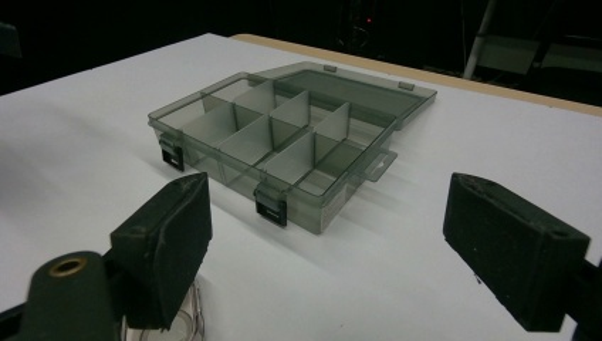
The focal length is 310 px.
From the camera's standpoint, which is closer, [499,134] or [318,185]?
[318,185]

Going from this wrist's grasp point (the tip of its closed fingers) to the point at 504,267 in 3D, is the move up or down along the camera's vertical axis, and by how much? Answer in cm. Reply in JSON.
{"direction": "down", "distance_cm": 1.7}

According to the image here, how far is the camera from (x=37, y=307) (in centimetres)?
4.6

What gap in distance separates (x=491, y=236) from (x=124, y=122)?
0.385 m

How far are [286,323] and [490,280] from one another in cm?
13.0

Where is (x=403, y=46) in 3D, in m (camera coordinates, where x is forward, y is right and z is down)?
(1.279, 0.430, -0.515)

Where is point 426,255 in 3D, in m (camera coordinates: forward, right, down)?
(0.212, 0.087, 0.058)

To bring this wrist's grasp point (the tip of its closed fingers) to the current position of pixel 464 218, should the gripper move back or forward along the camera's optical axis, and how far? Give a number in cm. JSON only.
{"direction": "back", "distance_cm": 2.7}

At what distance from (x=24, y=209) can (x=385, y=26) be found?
1330 mm

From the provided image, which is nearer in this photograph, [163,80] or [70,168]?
[70,168]

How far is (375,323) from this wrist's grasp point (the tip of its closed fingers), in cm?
10.9

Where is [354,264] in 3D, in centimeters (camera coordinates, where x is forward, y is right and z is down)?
(20.7, 3.6, 6.4)

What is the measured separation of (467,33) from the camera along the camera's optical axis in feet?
3.892

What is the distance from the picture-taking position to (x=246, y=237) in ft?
0.741

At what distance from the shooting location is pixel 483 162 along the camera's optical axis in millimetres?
289

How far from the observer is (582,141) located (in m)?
0.313

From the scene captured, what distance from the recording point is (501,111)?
36.5 cm

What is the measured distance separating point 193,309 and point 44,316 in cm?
13.9

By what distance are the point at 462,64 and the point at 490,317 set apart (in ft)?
4.312

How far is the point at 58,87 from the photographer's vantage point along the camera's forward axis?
0.440 m

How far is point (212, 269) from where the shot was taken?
0.206 metres

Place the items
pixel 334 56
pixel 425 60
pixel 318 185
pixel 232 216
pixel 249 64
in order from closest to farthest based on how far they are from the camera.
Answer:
pixel 232 216 → pixel 318 185 → pixel 249 64 → pixel 334 56 → pixel 425 60

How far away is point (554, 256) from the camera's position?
0.202 ft

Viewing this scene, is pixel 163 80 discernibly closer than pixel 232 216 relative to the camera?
No

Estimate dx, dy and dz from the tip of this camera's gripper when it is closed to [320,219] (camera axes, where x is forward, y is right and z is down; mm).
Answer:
(100, 5, 27)

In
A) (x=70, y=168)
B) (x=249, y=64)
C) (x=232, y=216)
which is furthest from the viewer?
(x=249, y=64)

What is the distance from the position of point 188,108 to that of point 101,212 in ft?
0.422
